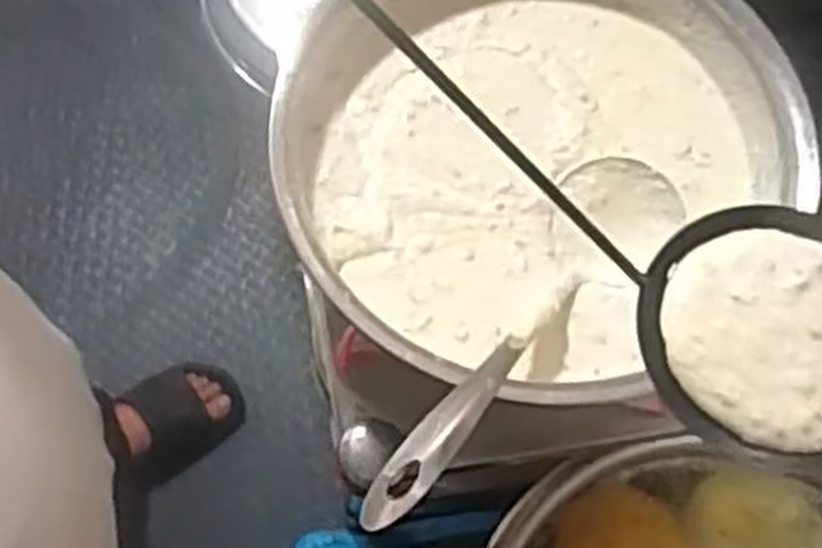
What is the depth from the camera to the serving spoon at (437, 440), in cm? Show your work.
Opposite edges: (676, 187), (357, 521)
True size across the line of sight ≈ 23.2 cm
Size in pixels = √((676 − 357)² + (521 − 187)²) = 462 px
Focal length ≈ 1010 px
Distance from the camera = focal length × true size / size in pixels = 1010 × 23.2 / 462 = 50.7 cm
